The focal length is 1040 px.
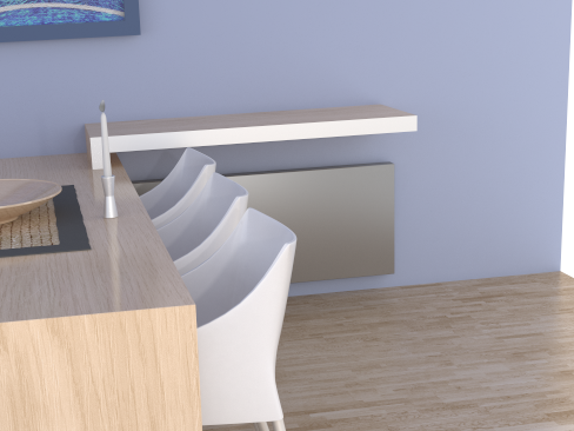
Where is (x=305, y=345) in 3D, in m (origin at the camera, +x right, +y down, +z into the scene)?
(0.07, 0.51, 4.08)

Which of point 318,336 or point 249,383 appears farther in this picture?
point 318,336

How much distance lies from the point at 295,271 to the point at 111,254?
2.06 metres

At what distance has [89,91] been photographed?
14.3ft

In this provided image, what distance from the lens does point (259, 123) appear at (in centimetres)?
418

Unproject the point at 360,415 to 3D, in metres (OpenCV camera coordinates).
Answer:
(0.24, 0.65, 3.40)

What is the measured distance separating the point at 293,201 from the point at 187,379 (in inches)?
94.1

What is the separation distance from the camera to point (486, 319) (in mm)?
4340

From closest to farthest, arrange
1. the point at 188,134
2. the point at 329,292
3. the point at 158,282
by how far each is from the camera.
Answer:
1. the point at 158,282
2. the point at 188,134
3. the point at 329,292

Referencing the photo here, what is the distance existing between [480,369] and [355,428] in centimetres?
69

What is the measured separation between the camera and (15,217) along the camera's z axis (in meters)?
3.09

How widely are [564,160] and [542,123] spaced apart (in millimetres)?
212

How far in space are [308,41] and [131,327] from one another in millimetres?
2583

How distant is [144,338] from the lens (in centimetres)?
219

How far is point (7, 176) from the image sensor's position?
389 cm

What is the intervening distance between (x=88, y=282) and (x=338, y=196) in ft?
7.66

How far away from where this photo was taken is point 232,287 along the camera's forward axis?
283cm

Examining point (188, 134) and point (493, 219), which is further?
point (493, 219)

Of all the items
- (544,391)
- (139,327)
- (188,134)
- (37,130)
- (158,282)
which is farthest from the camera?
(37,130)

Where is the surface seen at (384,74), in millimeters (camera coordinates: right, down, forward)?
(421, -611, 4640)

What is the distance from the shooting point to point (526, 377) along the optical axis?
145 inches

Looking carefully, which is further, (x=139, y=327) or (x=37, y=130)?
(x=37, y=130)

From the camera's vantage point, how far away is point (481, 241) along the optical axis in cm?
491
